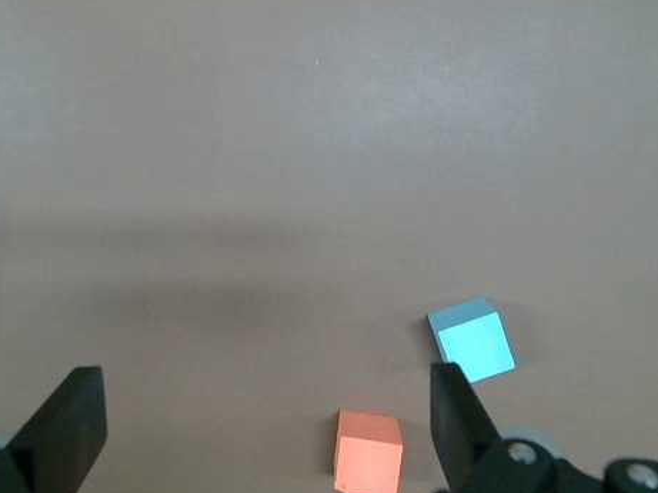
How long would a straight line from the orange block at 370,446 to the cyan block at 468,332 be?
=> around 15 cm
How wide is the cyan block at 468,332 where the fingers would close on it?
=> around 6 cm
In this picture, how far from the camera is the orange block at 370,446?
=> around 55 cm
